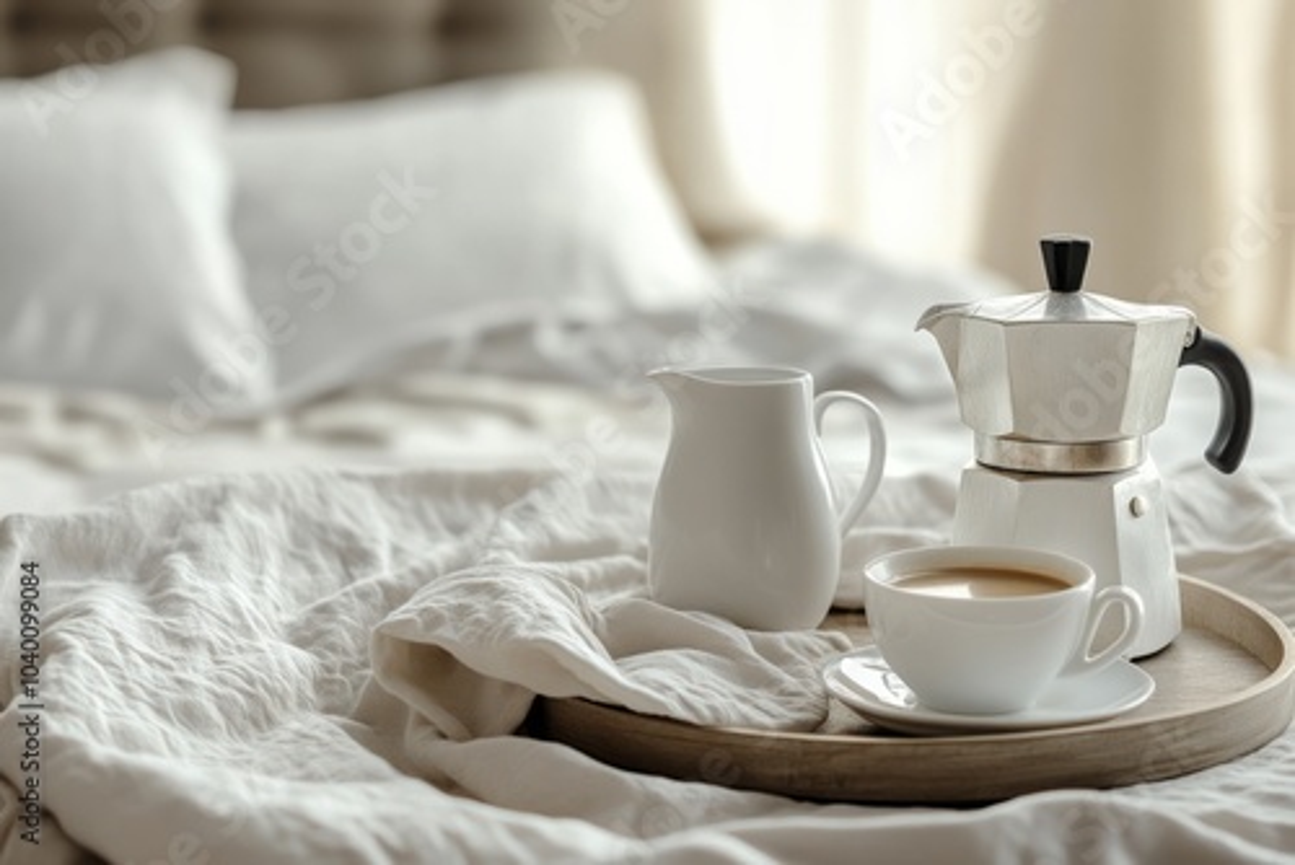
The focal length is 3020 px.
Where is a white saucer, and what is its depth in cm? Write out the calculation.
Pixel: (1042, 716)
Endpoints: (832, 695), (1146, 700)
Size in the image = sqrt((1146 - 832)^2 + (700 - 695)^2) = 314 px
True size: about 15.6 cm
Distance = focal length * true size / size in the image = 3020 * 15.6 / 314 = 150.0 cm
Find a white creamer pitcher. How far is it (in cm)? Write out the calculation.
Pixel: (752, 495)
Endpoints: (749, 628), (754, 369)
Size in the image = sqrt((754 - 749)^2 + (628 - 369)^2) = 259 px
True size: about 13.8 cm
Distance = focal length * true size / size in the image = 3020 * 13.8 / 259 = 160.9 cm
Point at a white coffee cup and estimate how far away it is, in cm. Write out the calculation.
Pixel: (990, 625)
Endpoints: (868, 620), (1140, 628)
Size in the image = sqrt((1140 - 868)^2 + (628 - 620)^2) = 272 px
True size: about 13.1 cm
Distance = focal length * true size / size in the image = 3020 * 13.1 / 272 = 145.4 cm
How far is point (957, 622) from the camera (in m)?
1.44
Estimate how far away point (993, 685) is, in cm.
145.5
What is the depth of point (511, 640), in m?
1.49
